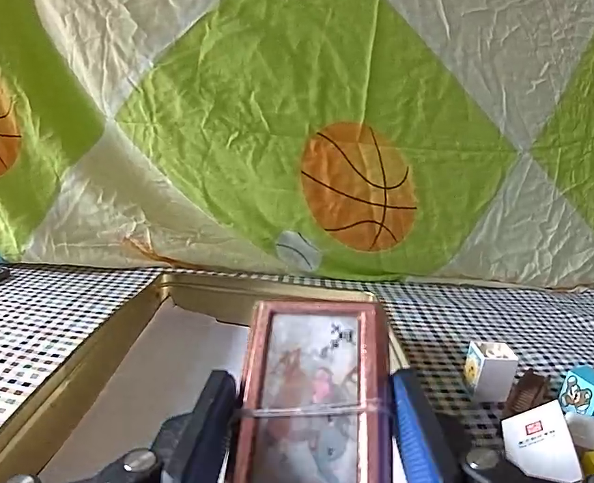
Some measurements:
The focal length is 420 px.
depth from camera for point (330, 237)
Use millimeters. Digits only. 527
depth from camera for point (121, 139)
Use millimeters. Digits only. 482
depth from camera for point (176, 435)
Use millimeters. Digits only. 85
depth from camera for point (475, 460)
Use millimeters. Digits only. 71
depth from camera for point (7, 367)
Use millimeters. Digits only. 261
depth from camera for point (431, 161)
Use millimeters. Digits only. 514
